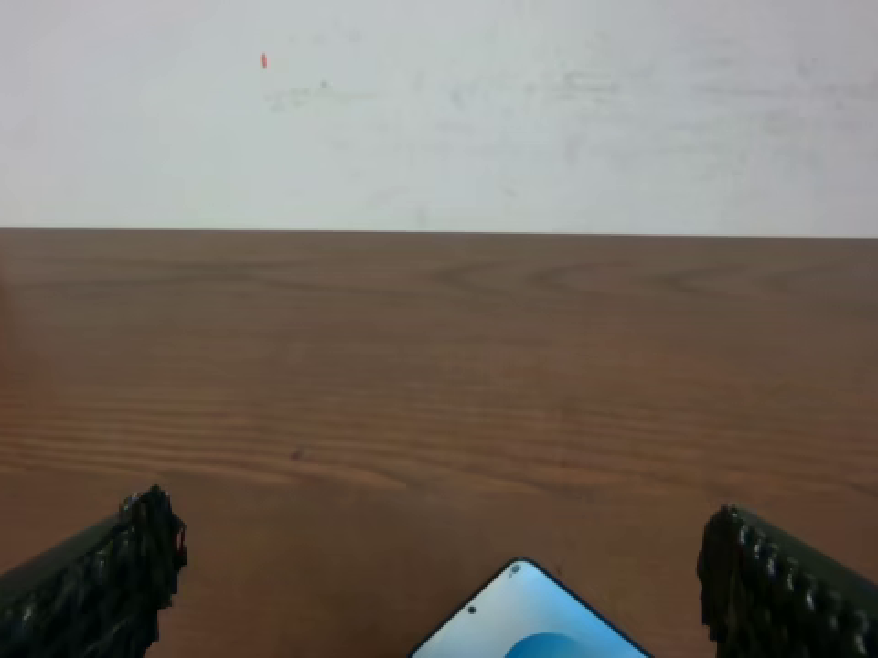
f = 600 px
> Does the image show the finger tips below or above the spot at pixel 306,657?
above
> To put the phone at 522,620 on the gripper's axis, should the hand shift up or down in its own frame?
down
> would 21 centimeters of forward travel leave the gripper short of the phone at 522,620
no
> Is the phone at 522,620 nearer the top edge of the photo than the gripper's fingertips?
no
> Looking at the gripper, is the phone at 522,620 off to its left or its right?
right
